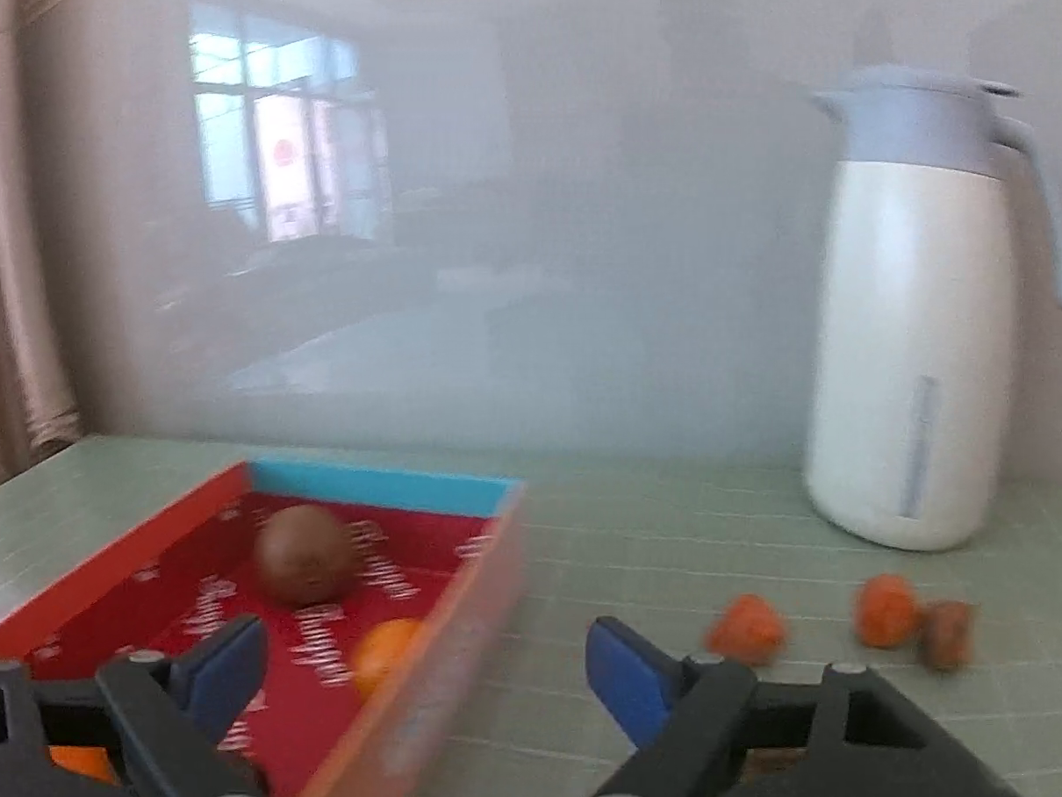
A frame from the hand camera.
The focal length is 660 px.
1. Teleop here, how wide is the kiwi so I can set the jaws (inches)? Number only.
1.9
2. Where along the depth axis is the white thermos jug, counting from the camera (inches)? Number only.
10.3
